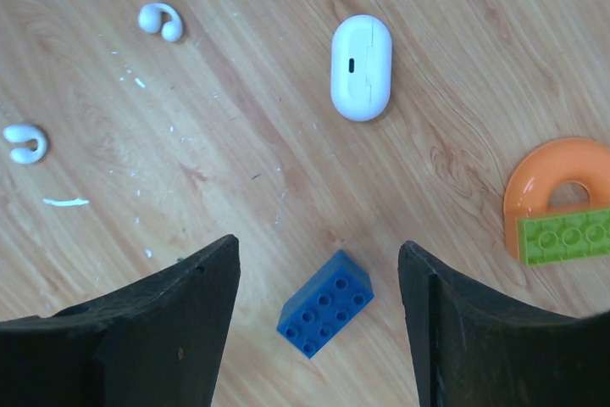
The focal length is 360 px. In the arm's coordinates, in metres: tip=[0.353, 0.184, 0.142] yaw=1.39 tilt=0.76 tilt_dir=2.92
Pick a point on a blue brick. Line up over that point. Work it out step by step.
Blue brick: at (335, 294)
Going straight down, the gripper lands at: (320, 206)
Error right in the image ≈ 0.010 m
Error up in the image ≈ -0.054 m
Image right, in the arm's axes = (cos(yaw), sin(yaw)) = (cos(1.39), sin(1.39)) = (0.180, 0.984)
Image up, in the arm's axes = (-sin(yaw), cos(yaw)) = (-0.984, 0.180)
Move = error right × image right + error up × image up = 0.010 × (0.180, 0.984) + (-0.054) × (-0.984, 0.180) = (0.055, 0.000) m
New position = tip + move = (0.353, 0.184) + (0.055, 0.000) = (0.408, 0.184) m
Length of the move = √(0.055² + 0.000²) = 0.055 m
Lined up to begin with (within 0.02 m)? 0.055 ≥ 0.02, so no
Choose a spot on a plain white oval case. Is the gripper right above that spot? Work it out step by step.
Plain white oval case: at (362, 37)
Going straight down, the gripper lands at: (320, 206)
Error right in the image ≈ 0.028 m
Error up in the image ≈ 0.113 m
Image right, in the arm's axes = (cos(yaw), sin(yaw)) = (cos(1.39), sin(1.39)) = (0.180, 0.984)
Image up, in the arm's axes = (-sin(yaw), cos(yaw)) = (-0.984, 0.180)
Move = error right × image right + error up × image up = 0.028 × (0.180, 0.984) + 0.113 × (-0.984, 0.180) = (-0.106, 0.048) m
New position = tip + move = (0.353, 0.184) + (-0.106, 0.048) = (0.247, 0.232) m
Length of the move = √((-0.106)² + 0.048²) = 0.116 m
Lined up (within 0.02 m)? 0.116 ≥ 0.02, so no
